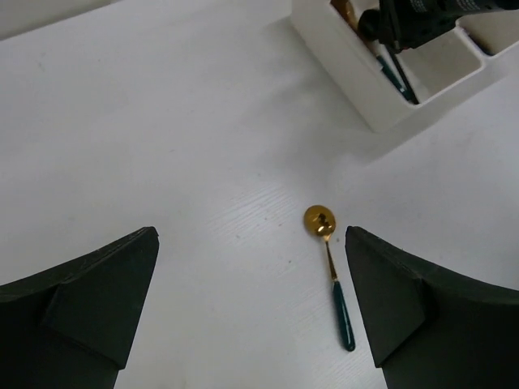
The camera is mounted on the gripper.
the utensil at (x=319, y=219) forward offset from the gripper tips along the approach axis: 16.1 centimetres
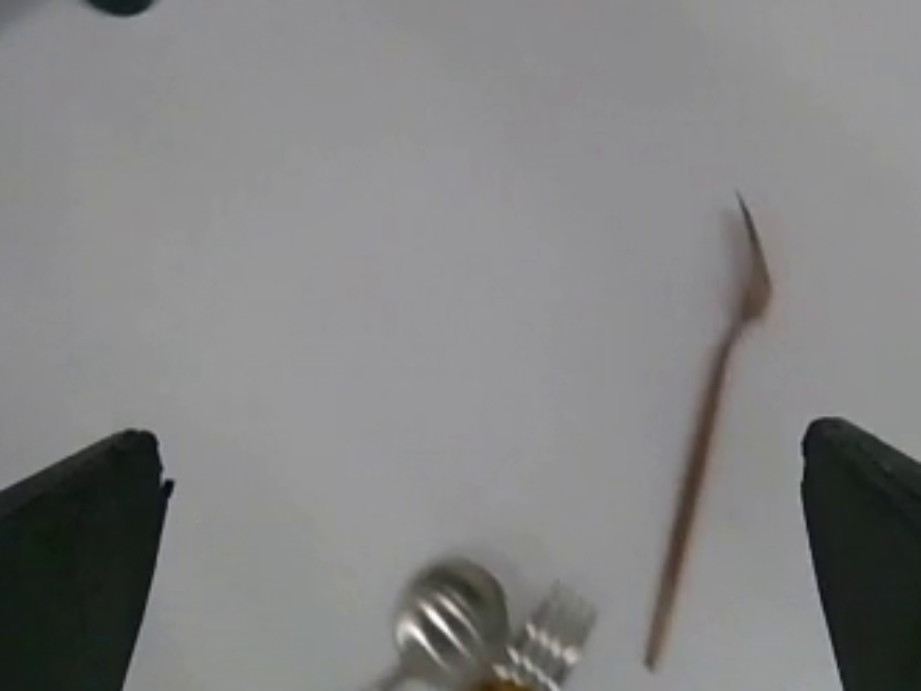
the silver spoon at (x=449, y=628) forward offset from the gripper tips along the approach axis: 10.0 centimetres
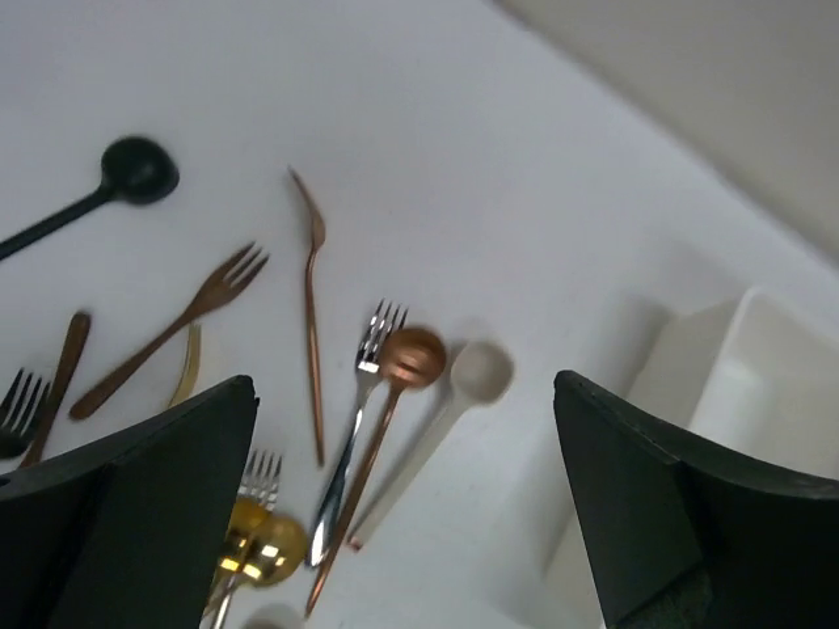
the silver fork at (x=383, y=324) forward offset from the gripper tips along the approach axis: 16.8 centimetres
